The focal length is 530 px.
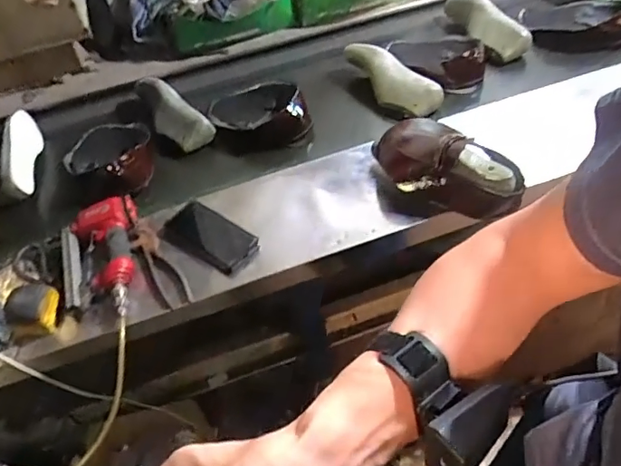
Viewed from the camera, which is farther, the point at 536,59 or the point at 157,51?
the point at 157,51

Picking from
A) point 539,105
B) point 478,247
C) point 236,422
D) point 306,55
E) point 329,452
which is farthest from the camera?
point 236,422

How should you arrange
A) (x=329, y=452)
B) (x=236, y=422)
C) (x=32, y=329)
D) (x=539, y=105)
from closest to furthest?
1. (x=329, y=452)
2. (x=32, y=329)
3. (x=539, y=105)
4. (x=236, y=422)

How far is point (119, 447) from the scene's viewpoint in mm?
1274

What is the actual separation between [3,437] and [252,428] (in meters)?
0.615

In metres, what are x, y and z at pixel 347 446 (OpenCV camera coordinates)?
(0.022, 0.130, 0.326)

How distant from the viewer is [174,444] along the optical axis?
1.312 m

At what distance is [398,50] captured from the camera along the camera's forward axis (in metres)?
1.184

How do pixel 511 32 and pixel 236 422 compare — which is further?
pixel 236 422

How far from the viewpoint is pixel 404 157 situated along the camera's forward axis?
94.2cm

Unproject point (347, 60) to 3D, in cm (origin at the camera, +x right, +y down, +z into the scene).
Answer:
(8.3, -39.0, 120.7)

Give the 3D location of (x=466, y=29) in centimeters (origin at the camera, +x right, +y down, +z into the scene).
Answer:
(33.8, -43.9, 115.4)

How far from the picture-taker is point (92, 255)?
0.940 m

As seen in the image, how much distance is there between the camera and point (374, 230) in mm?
927

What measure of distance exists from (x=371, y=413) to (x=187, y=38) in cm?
113.3

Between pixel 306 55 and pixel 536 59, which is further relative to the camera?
pixel 306 55

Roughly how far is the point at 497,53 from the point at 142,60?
2.701ft

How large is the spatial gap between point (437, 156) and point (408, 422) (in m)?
0.636

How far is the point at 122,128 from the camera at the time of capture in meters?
1.145

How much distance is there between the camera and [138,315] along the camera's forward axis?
860mm

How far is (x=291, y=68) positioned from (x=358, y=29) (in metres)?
0.187

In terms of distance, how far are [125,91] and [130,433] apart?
799mm

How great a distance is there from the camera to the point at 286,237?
93.0 centimetres
